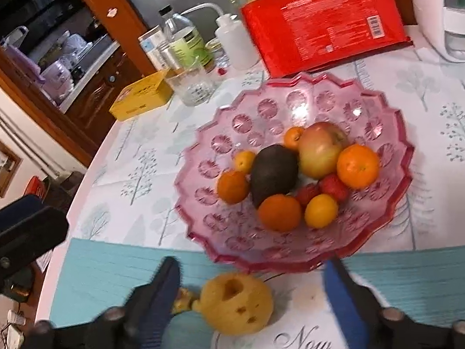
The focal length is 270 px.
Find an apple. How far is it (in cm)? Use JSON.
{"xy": [321, 143], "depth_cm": 27.7}
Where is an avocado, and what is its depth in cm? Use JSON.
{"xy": [276, 164], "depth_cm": 30.1}
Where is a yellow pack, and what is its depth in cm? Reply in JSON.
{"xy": [147, 94], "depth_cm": 57.5}
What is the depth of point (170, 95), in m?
0.60
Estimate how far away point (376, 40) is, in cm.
38.4
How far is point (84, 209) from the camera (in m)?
0.51
